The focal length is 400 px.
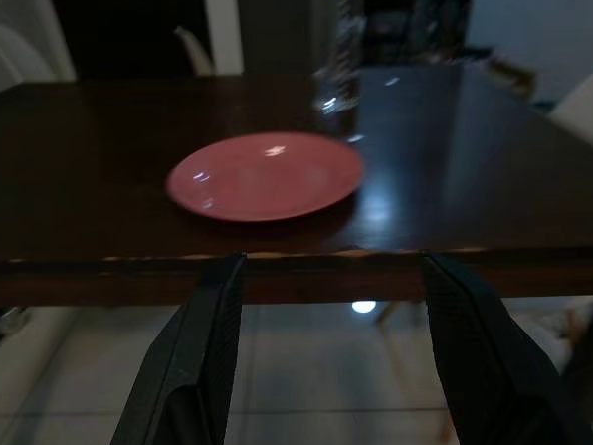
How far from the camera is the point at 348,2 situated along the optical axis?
55.4 cm

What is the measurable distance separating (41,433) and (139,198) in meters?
0.881

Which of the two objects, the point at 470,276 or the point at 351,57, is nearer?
the point at 470,276

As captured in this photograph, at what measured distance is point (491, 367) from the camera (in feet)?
0.238

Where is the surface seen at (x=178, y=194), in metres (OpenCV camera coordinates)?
(-0.111, -0.027, 0.379)

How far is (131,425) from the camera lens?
0.061 m

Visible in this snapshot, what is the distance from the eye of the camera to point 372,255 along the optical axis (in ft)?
1.033

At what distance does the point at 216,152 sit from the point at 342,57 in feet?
0.854

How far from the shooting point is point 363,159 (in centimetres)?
45.6

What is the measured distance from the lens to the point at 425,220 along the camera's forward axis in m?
0.354

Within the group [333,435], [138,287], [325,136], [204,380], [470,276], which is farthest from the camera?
[333,435]

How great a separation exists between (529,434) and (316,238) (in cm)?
26.5

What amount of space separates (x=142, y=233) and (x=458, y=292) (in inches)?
12.23

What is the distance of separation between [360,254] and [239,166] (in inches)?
7.50

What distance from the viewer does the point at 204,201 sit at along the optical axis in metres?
0.373

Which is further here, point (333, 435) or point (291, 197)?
point (333, 435)

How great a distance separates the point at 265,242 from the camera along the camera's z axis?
328 millimetres

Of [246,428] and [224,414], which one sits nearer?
[224,414]

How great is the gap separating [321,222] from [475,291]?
266mm

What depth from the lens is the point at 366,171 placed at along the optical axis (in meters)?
0.432

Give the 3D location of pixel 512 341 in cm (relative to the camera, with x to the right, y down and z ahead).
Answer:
(3.9, 2.2, 7.5)

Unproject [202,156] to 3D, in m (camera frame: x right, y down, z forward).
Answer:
(-0.108, -0.075, 0.459)

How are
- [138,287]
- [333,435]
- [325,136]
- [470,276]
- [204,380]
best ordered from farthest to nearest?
[333,435], [325,136], [138,287], [470,276], [204,380]
